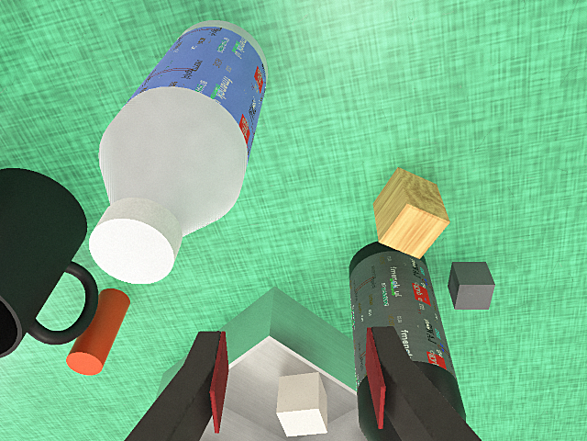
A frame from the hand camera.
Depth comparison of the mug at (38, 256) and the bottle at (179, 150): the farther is the mug.
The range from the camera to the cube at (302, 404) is 0.476 meters.
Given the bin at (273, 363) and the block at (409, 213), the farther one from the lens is the bin.
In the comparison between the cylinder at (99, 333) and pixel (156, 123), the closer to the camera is pixel (156, 123).
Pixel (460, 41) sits 0.309 meters from the camera.
